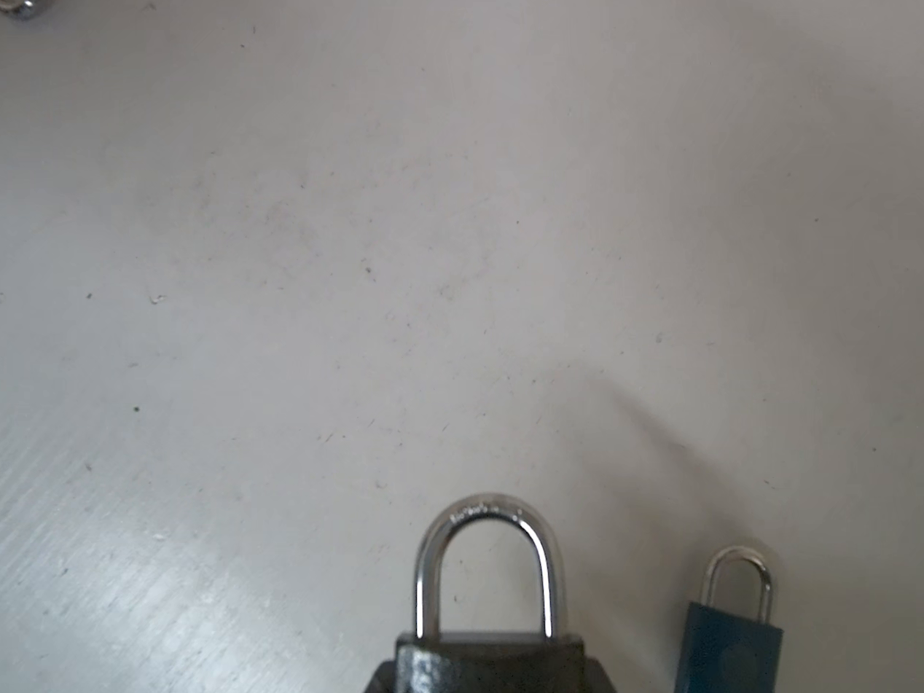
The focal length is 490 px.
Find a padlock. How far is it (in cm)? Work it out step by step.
Pixel: (728, 664)
Endpoints: (685, 625), (781, 640)
Apparent size = √((781 - 685)² + (640 - 625)²) = 97 px
Physical size ≈ 2.5 cm
Depth = focal length · physical size / apparent size = 490 · 2.5 / 97 = 12.6 cm
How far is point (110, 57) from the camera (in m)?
0.178
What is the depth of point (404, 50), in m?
0.177
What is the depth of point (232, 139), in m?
0.172
